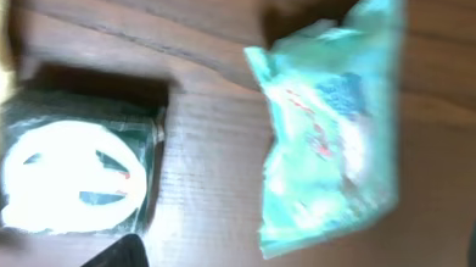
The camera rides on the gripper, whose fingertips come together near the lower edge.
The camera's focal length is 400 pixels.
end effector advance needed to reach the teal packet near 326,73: 80 millimetres
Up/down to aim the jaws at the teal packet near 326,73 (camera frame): Up
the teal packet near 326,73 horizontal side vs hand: Right
